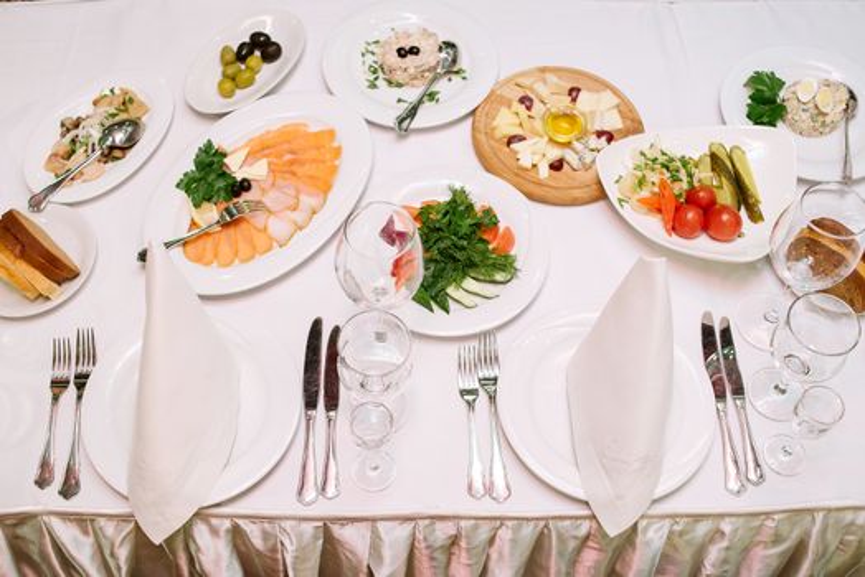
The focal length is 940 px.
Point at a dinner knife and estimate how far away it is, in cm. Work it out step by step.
Position in the image: (309, 412)
Edge pixels: (306, 503), (317, 317)
Size in the image = √((317 - 306)² + (503 - 317)²) = 186 px
Real size ≈ 21.5 cm
Depth = focal length · real size / size in the image = 940 · 21.5 / 186 = 108.7 cm
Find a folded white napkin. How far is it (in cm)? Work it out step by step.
Position in the image: (180, 404)
Edge pixels: (164, 249), (167, 536)
Size in the image = √((167 - 164)² + (536 - 249)²) = 287 px
Real size ≈ 30.1 cm
Depth = focal length · real size / size in the image = 940 · 30.1 / 287 = 98.6 cm
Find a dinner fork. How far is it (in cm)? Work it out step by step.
Position in the image: (80, 386)
Edge pixels: (70, 498), (86, 328)
Size in the image = √((86 - 70)² + (498 - 328)²) = 171 px
Real size ≈ 20.4 cm
Depth = focal length · real size / size in the image = 940 · 20.4 / 171 = 112.1 cm
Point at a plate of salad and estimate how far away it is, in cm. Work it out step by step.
Position in the image: (471, 251)
Edge pixels: (456, 168), (484, 328)
Size in the image = √((484 - 456)² + (328 - 168)²) = 162 px
Real size ≈ 20.2 cm
Depth = focal length · real size / size in the image = 940 · 20.2 / 162 = 117.2 cm
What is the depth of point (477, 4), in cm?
152.8
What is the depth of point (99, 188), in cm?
129.1
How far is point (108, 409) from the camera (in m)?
1.060
